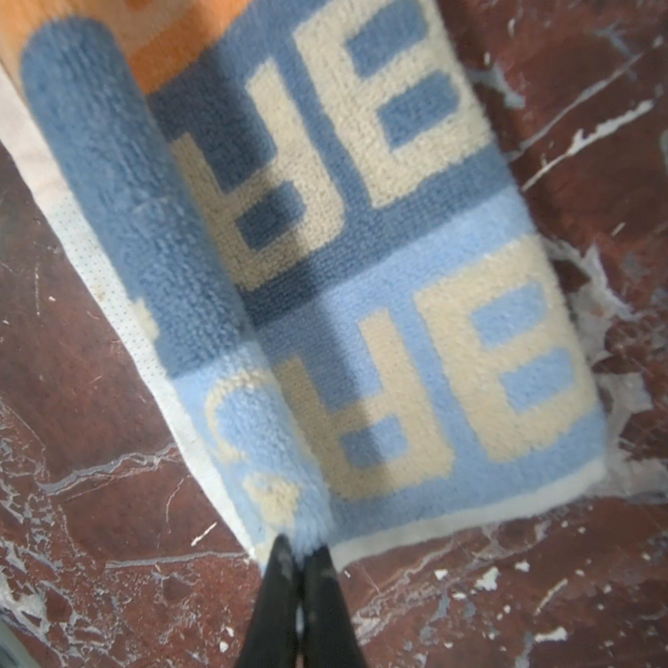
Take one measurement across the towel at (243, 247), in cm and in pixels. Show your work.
Actual size ~ 12.1 cm
Edge pixels: (113, 326), (479, 108)
Size in pixels = sqrt((479 - 113)**2 + (326 - 108)**2) = 426 px
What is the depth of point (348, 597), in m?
0.141
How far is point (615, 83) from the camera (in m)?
0.094
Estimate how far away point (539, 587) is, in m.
0.126
